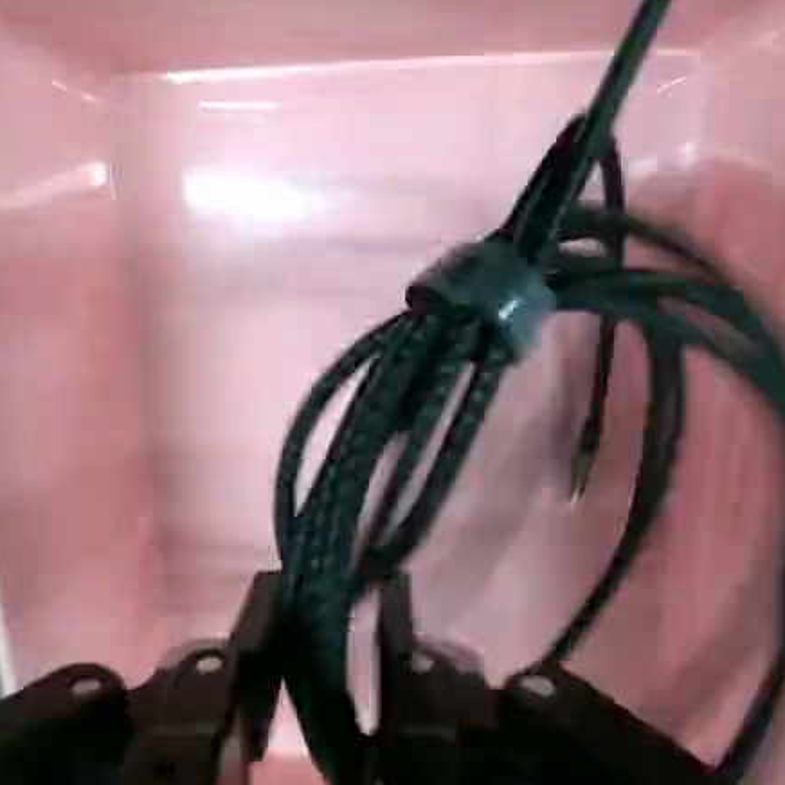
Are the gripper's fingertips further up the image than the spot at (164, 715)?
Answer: yes
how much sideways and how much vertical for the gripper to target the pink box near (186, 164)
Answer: 0.059 meters to the left and 0.115 meters up
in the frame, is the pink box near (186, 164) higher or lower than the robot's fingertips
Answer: higher
